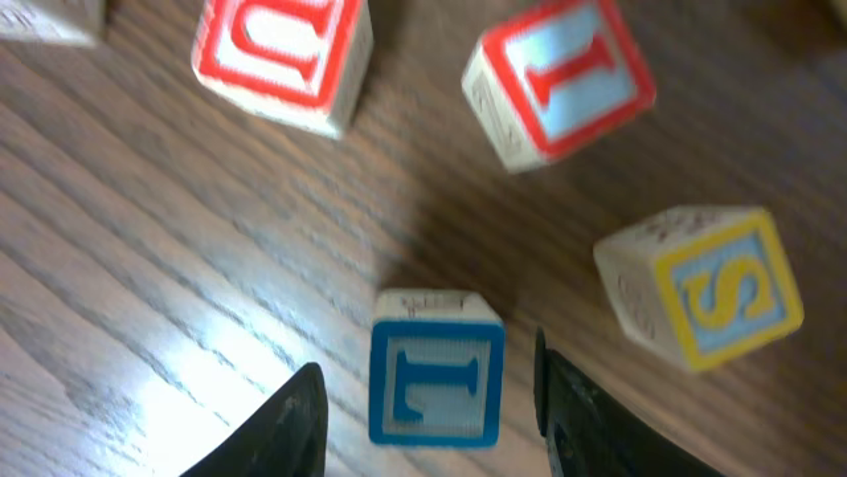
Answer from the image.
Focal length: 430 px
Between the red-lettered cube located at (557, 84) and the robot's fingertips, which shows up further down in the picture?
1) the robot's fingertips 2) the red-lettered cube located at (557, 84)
1)
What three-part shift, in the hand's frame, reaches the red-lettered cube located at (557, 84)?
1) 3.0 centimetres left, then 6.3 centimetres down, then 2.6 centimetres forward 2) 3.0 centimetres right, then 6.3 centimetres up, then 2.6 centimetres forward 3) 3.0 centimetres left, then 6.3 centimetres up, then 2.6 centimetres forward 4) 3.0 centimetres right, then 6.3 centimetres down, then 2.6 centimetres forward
2)
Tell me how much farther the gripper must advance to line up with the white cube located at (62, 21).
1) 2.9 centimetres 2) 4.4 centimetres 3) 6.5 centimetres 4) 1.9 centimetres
2)
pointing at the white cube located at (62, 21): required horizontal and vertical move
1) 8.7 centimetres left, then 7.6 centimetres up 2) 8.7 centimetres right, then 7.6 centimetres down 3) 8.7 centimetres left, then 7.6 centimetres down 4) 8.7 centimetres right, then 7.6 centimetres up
1)
